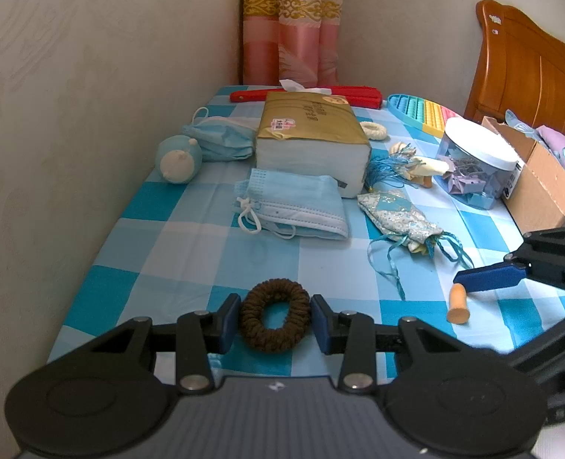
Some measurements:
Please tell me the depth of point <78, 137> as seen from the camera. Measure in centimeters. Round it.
Close to 15 centimeters.
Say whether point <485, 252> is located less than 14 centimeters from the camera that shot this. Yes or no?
No
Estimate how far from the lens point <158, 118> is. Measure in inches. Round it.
Point <158, 118> sits about 11 inches away.
